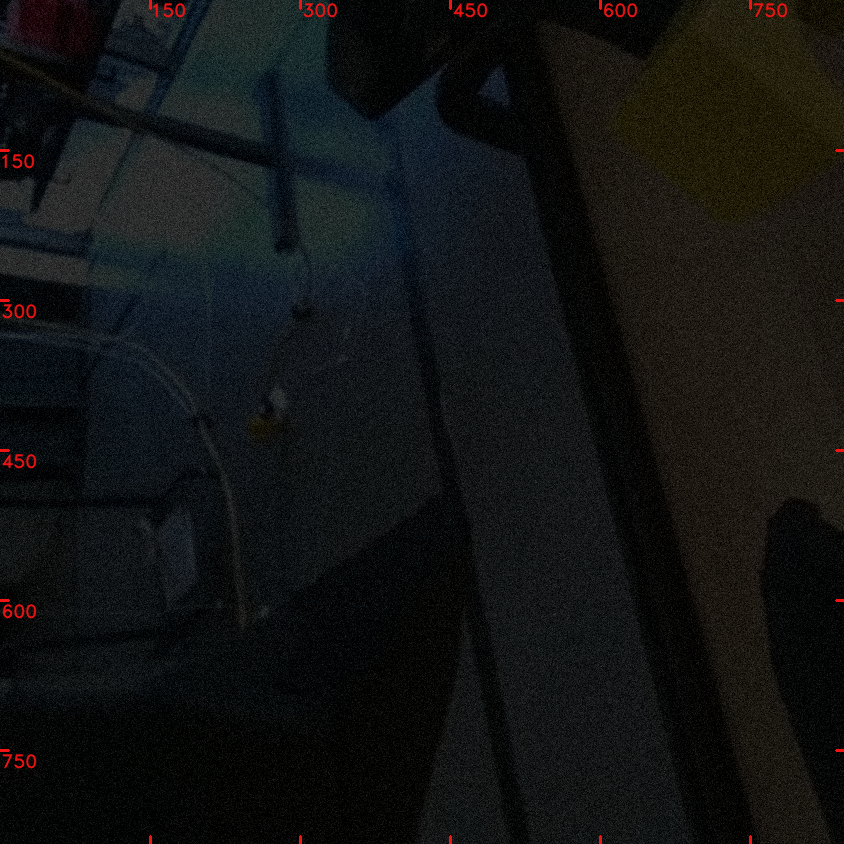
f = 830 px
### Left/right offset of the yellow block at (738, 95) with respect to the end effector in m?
right by 0.021

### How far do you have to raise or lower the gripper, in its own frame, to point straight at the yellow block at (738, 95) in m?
up by 0.056

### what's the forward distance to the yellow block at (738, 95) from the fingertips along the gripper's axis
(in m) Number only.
0.038

